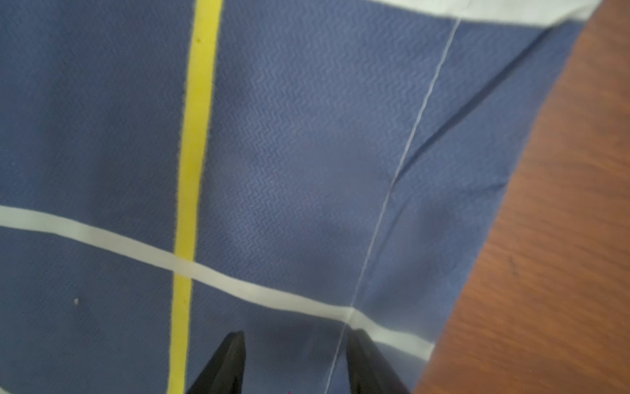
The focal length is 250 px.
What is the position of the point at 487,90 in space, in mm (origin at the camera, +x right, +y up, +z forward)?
(54, 31, 80)

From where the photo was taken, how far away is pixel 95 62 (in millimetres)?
83

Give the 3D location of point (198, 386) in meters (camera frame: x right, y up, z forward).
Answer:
(-0.031, -0.047, 0.064)

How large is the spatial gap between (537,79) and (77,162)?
16.6 centimetres

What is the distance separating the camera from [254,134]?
0.086m

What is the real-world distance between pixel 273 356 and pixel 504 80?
132 millimetres

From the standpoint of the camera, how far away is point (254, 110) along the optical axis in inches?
3.30

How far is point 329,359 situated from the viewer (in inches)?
4.42

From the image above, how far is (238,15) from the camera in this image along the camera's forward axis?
7.7 centimetres

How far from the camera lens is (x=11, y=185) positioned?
9.5cm

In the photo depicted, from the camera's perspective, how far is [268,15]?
76mm

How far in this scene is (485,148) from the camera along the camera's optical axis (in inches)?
3.34

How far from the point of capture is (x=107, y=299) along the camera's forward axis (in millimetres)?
112

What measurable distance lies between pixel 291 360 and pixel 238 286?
0.136 ft

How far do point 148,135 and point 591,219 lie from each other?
162 mm

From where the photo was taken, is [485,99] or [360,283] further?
[360,283]

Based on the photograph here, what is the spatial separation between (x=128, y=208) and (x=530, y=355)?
0.178m

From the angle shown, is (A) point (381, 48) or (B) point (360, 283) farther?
(B) point (360, 283)

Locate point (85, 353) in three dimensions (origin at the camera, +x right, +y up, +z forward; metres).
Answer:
(-0.118, -0.075, 0.119)

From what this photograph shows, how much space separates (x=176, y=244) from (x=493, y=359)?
144mm

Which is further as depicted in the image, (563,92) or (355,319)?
(355,319)
